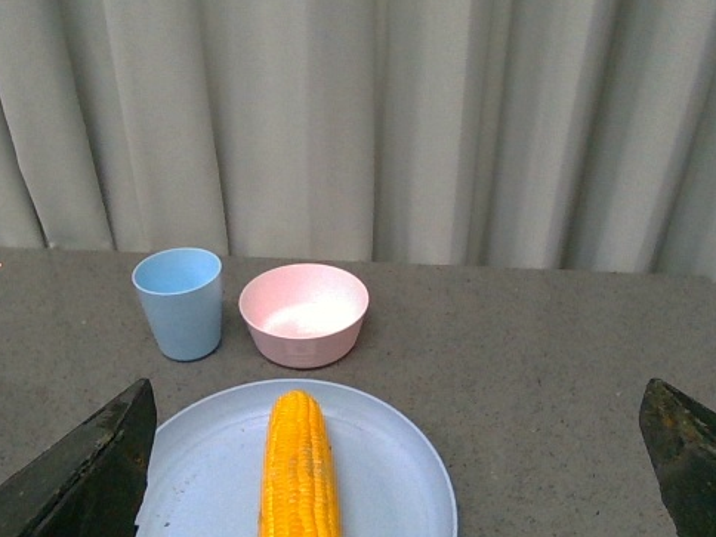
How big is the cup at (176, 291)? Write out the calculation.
Actual size ≈ 10.5 cm
Opposite edges: (176, 249), (176, 360)
Size in the image = 360 − 249 = 111 px
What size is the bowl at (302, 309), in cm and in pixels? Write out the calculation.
Actual size ≈ 11.4 cm
Opposite edges: (243, 315), (363, 315)
Size in the image = 363 − 243 = 120 px
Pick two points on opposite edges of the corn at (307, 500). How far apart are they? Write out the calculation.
Actual size ≈ 4.6 cm
Opposite edges: (261, 500), (336, 500)
Size in the image = 336 − 261 = 75 px
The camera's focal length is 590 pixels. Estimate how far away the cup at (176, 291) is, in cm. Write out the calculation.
Depth = focal length × actual size / size in the image = 590 × 10.5 / 111 = 55.8 cm
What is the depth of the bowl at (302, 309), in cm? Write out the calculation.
Depth = focal length × actual size / size in the image = 590 × 11.4 / 120 = 56.0 cm
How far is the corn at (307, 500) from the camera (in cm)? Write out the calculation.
Depth = focal length × actual size / size in the image = 590 × 4.6 / 75 = 36.2 cm
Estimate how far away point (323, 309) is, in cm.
60.4
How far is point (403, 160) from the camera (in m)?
0.661
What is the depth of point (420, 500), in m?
0.399
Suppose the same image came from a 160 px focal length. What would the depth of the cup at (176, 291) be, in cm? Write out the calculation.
Depth = focal length × actual size / size in the image = 160 × 10.5 / 111 = 15.1 cm
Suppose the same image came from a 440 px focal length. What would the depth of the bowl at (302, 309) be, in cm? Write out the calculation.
Depth = focal length × actual size / size in the image = 440 × 11.4 / 120 = 41.8 cm
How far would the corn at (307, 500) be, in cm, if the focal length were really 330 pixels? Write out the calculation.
Depth = focal length × actual size / size in the image = 330 × 4.6 / 75 = 20.2 cm
